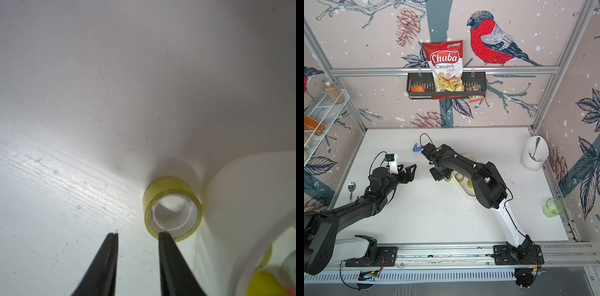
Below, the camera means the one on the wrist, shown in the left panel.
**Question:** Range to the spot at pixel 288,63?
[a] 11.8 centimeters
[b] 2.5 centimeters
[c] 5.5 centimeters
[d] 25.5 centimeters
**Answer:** [a] 11.8 centimeters

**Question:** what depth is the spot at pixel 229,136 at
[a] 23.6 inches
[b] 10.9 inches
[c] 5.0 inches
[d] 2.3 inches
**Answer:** [c] 5.0 inches

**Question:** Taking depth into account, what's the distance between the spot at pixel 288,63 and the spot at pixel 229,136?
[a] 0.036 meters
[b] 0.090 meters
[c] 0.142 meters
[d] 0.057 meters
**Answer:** [d] 0.057 meters

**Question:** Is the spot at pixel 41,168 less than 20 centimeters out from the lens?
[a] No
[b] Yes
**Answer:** [b] Yes

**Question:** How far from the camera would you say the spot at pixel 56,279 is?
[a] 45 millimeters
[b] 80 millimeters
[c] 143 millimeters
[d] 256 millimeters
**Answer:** [c] 143 millimeters

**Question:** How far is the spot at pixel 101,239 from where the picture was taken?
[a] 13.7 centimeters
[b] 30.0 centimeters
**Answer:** [a] 13.7 centimeters

